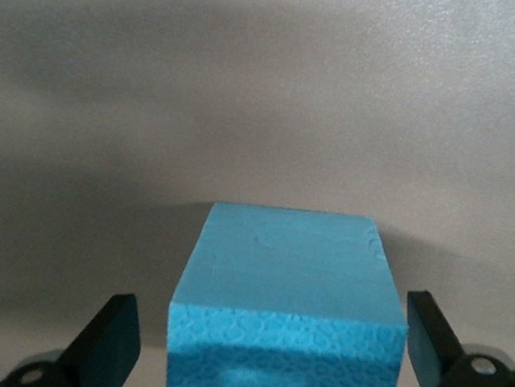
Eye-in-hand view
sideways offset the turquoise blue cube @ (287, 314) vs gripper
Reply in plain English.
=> Probably 0.6 centimeters right.
